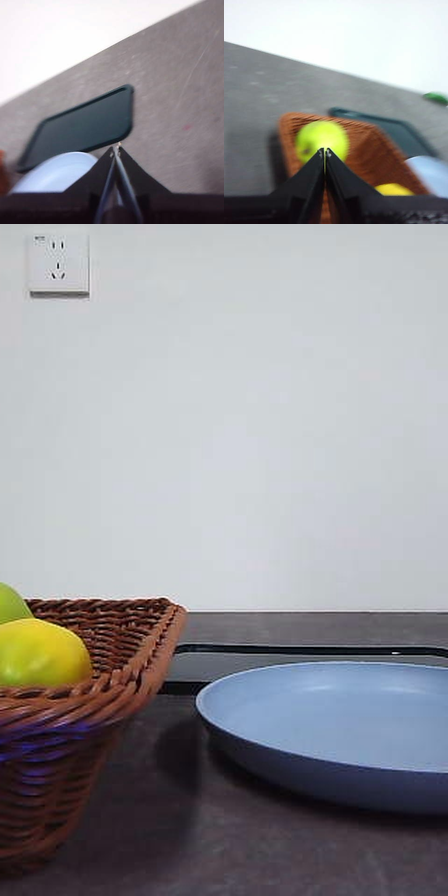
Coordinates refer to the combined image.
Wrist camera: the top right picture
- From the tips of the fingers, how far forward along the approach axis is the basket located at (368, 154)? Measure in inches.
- 8.2 inches
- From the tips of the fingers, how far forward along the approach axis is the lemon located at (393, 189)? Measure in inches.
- 3.7 inches
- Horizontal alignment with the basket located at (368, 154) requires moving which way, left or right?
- Right
